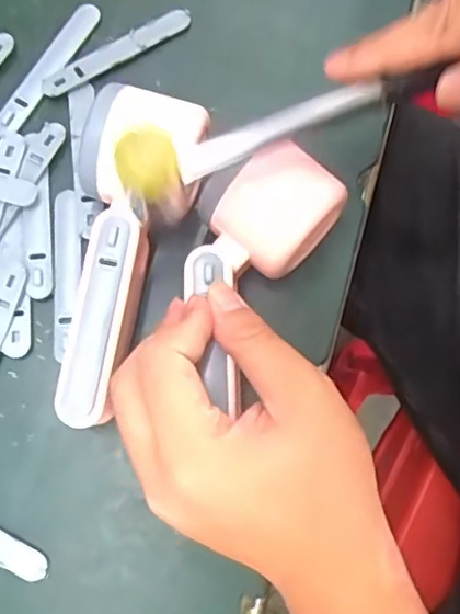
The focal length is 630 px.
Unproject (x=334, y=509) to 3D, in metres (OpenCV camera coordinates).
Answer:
(0.041, 0.080, 0.249)

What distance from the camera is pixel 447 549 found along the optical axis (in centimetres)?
51.2

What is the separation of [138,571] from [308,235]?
0.604ft

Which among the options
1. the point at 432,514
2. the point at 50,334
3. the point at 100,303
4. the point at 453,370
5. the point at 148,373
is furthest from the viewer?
the point at 432,514

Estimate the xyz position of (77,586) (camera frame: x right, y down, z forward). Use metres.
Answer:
(-0.075, 0.137, 0.303)

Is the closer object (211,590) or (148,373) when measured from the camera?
(148,373)

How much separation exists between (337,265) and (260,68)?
13.1cm

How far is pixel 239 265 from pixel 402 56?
116 millimetres

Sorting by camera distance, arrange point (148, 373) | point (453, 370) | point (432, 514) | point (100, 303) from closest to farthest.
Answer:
point (148, 373) → point (100, 303) → point (453, 370) → point (432, 514)

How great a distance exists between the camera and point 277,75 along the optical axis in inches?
14.79

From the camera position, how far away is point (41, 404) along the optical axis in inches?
12.78

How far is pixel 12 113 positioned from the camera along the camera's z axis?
35.1 centimetres

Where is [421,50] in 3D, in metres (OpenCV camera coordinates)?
(0.074, -0.099, 0.247)

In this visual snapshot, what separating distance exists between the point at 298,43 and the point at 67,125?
0.145 m

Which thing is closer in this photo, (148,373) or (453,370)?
(148,373)

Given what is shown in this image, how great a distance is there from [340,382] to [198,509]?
0.767 metres

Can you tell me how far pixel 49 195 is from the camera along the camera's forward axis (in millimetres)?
341

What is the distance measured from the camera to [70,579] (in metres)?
0.304

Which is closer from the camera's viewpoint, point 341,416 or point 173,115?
point 341,416

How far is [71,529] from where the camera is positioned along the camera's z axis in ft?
1.014

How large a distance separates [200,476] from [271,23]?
0.902ft

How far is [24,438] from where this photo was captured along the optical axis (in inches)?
12.64

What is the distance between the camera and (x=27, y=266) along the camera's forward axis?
12.96 inches
